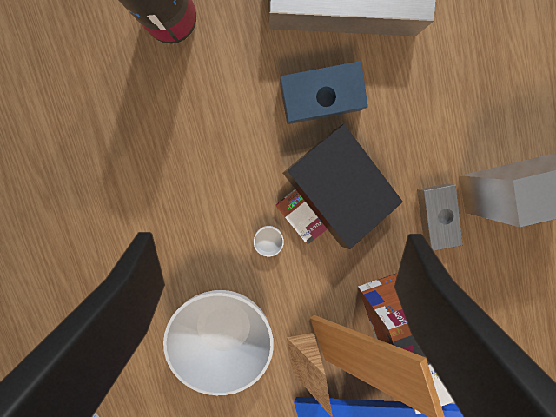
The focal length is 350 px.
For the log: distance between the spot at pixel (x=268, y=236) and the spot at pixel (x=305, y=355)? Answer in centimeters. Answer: 12.8
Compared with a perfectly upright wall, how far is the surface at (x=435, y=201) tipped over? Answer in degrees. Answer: 90
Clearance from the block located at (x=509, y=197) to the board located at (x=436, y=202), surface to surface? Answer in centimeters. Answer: 1.4
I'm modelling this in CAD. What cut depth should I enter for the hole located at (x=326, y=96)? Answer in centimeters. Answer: 1.7
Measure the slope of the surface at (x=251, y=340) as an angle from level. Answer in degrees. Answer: 42
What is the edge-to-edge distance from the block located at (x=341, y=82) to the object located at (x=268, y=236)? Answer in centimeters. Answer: 10.8
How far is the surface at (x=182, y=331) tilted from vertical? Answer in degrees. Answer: 35
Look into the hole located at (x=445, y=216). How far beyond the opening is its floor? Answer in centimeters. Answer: 0.8
